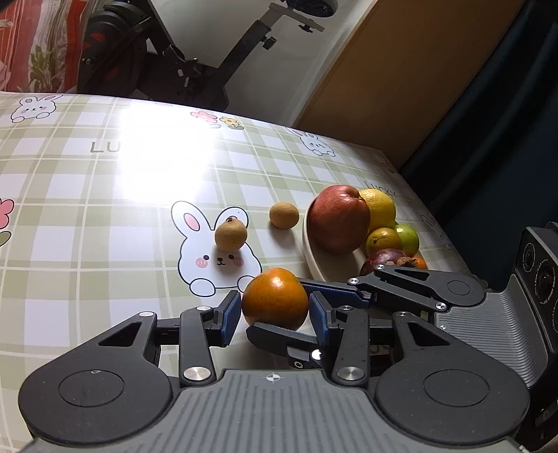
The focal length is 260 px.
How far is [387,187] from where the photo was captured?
47.5cm

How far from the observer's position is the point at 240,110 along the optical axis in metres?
1.22

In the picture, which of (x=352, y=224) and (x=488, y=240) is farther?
(x=488, y=240)

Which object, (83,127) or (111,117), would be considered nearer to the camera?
(83,127)

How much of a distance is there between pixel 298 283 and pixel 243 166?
19.3 cm

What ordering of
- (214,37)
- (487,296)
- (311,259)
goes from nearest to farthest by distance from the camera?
(487,296), (311,259), (214,37)

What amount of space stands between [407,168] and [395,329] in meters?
0.69

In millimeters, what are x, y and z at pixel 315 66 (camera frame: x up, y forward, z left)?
(682, 887, -171)

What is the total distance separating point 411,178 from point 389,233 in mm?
489

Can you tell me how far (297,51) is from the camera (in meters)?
0.99

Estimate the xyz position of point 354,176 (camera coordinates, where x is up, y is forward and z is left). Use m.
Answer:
(0.099, 0.425, -0.138)

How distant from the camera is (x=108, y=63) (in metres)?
0.72

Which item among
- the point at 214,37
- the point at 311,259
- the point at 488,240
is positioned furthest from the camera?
the point at 214,37

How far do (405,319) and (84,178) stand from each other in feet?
0.84

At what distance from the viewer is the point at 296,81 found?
110.3cm

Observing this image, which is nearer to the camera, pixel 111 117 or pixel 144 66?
pixel 111 117

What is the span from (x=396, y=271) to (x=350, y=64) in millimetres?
535

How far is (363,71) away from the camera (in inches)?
19.58

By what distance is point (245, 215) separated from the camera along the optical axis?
0.25 meters

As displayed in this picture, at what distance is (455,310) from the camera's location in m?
0.13

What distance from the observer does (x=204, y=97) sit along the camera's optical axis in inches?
34.29

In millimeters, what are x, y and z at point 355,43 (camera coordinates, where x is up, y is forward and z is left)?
(432, 451, -186)

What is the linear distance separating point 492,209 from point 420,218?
0.655 ft
